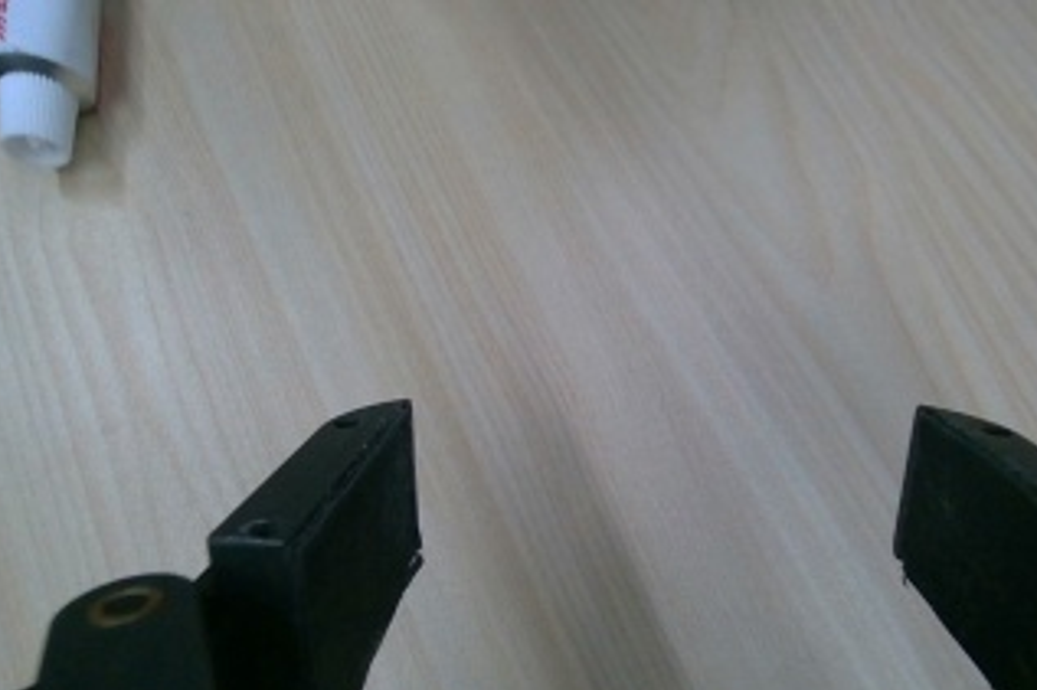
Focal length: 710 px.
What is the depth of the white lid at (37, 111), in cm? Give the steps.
Real size ≈ 2.0 cm
Opposite edges: (37, 76), (37, 165)
Size in the image = 165 - 76 = 89 px
Depth = focal length · real size / size in the image = 710 · 2.0 / 89 = 16.0 cm
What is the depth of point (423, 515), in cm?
16.5
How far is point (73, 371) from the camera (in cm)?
16.4
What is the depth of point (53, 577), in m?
0.15
